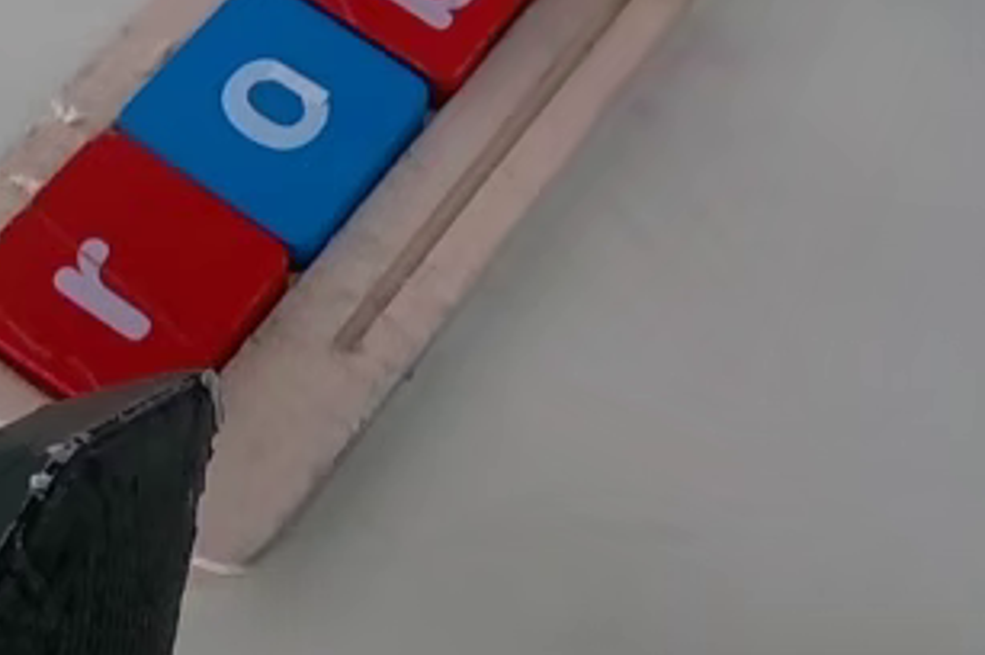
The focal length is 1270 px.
Prompt: Is the blue tile wider than a width of 0.07 m?
A) Yes
B) No
Response: B

Prompt: which way should the blue tile move sideways to be horizontally centered in the image? choose one please.
A) right
B) left
Response: A

